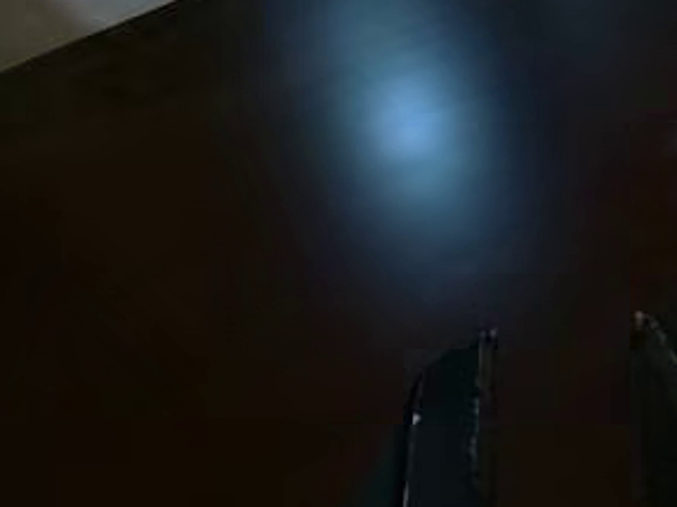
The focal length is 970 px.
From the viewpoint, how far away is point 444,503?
78 millimetres

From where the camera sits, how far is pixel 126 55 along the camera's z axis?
1.609ft

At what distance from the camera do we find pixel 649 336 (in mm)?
98

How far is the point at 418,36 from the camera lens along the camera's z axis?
17.45 inches

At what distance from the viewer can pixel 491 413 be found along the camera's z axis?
3.51 inches

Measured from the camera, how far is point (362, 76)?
1.395 ft

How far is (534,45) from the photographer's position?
0.416 meters
